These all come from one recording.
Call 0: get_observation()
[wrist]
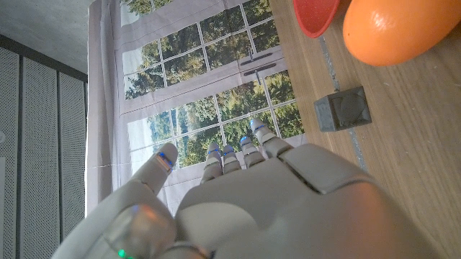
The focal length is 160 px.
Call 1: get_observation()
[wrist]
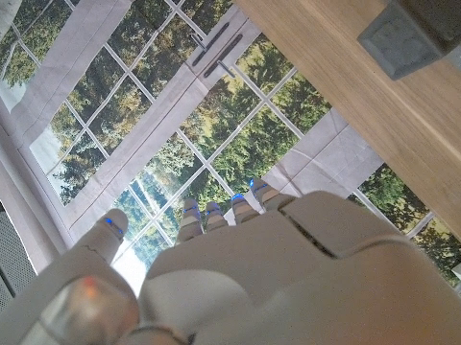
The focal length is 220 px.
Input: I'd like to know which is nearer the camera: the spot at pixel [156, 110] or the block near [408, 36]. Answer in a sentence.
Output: The block near [408, 36] sits closer.
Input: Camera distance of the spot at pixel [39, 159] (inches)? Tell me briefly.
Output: About 24.9 inches.
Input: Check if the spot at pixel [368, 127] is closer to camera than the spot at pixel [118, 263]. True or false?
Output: true
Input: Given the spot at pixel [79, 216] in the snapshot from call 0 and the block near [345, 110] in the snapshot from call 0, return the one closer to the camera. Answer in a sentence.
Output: The block near [345, 110] in the snapshot from call 0 is closer.
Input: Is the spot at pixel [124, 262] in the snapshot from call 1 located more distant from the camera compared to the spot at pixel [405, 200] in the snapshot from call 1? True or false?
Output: true
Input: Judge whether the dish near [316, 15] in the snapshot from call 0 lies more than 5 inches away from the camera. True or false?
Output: true
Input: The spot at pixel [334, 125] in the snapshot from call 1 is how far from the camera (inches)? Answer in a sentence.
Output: Its depth is about 19.7 inches.
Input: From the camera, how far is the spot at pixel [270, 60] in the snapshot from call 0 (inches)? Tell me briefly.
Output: Estimated at 24.9 inches.
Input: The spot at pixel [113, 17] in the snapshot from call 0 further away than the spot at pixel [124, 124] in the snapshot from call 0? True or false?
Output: true
